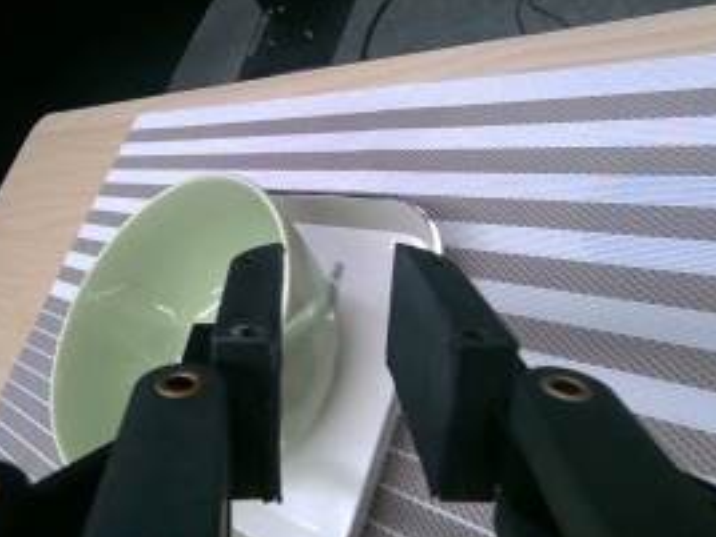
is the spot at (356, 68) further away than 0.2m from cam yes
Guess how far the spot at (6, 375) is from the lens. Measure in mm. 375mm
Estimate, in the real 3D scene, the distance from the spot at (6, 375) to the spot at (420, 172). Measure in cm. 31cm
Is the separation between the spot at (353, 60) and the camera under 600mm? no
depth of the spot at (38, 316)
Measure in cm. 38cm
